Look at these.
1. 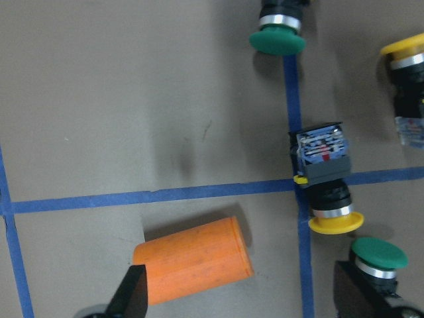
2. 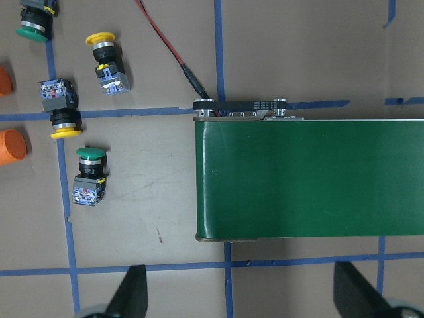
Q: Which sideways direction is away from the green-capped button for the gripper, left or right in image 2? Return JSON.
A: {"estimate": "right"}
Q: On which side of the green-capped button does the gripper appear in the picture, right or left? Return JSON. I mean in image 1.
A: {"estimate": "left"}
